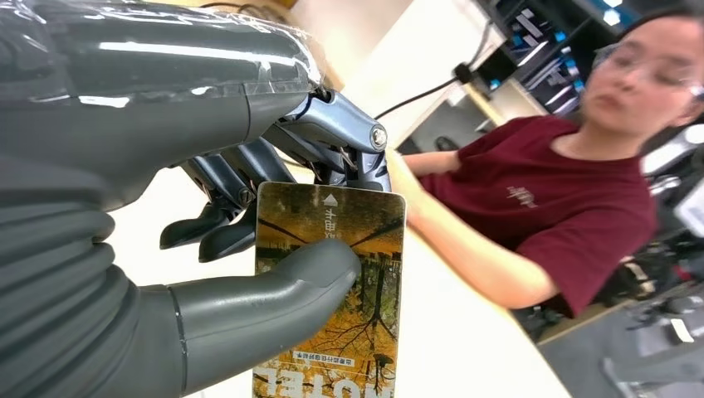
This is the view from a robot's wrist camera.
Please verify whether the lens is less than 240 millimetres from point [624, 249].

no

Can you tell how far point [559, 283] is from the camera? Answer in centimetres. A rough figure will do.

about 54 centimetres

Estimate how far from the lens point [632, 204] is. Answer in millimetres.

about 585 millimetres

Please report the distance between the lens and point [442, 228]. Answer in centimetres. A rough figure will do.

about 51 centimetres

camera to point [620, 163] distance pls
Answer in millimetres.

about 615 millimetres

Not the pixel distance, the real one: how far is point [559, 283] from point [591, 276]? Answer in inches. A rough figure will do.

about 2 inches

